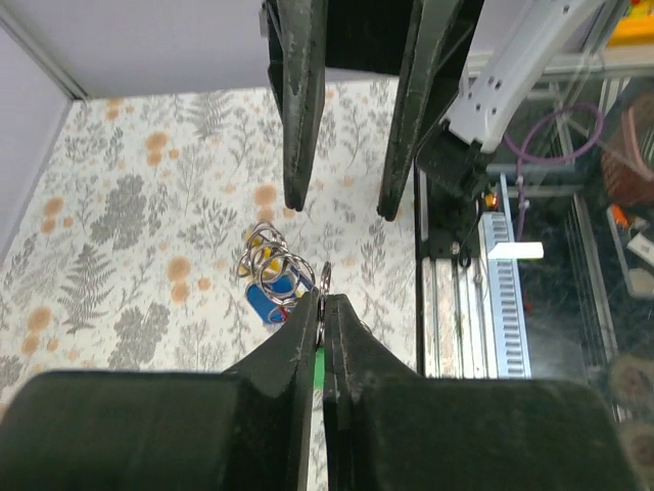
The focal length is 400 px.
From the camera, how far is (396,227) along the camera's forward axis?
0.602m

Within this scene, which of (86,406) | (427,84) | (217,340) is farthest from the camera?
(217,340)

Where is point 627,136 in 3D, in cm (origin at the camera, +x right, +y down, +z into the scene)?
(46.4, -17.8, 61.0)

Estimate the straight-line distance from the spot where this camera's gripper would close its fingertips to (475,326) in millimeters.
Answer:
432

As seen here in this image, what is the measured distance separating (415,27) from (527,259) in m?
0.522

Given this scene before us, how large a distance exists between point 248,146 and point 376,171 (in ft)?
0.777

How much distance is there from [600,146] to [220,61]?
692mm

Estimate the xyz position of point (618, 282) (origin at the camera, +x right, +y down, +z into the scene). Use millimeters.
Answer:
(383, 42, 520)

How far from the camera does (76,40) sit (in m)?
0.753

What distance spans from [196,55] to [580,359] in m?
0.821

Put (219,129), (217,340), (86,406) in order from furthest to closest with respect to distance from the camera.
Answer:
(219,129)
(217,340)
(86,406)

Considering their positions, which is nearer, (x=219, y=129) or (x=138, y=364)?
(x=138, y=364)

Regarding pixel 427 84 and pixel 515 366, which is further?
pixel 515 366

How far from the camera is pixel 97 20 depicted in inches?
28.14

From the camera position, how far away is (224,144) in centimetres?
72.1

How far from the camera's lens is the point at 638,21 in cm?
65.8

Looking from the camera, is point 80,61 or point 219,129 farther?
point 80,61

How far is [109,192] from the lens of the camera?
2.345ft

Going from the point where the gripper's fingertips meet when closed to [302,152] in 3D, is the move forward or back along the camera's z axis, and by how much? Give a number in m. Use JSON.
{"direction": "back", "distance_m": 0.038}

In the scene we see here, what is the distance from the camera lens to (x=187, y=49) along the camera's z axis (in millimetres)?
759

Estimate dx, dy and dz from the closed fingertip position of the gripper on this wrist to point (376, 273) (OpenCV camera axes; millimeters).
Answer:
(72, 14, 427)

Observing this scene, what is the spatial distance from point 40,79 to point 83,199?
29.3 centimetres

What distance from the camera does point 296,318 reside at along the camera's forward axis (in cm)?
11.1

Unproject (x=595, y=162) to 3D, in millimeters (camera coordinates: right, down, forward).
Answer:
(406, -136, 600)

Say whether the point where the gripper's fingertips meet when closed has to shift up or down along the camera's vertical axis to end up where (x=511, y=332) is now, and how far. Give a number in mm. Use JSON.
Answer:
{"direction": "down", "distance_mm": 88}

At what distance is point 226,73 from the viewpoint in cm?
80.4

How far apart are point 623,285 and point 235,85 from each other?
0.772 metres
